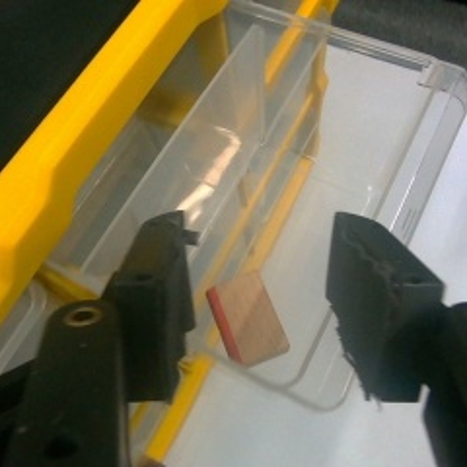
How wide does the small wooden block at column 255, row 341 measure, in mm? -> 25
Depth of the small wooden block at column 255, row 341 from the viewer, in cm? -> 17.4
